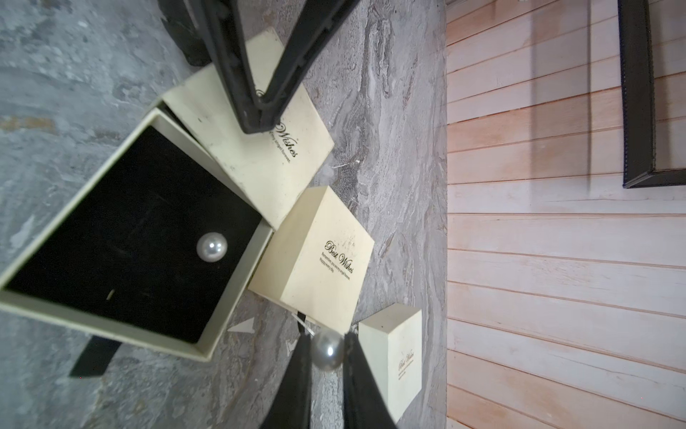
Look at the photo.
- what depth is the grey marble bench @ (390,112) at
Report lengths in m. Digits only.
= 0.326
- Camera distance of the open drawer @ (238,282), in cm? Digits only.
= 13.1
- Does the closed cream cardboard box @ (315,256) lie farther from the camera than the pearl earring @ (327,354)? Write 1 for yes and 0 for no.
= 1
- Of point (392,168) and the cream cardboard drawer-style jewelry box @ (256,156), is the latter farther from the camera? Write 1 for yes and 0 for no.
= 0
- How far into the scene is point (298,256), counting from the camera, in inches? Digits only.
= 5.9
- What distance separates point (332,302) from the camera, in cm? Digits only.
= 17.4
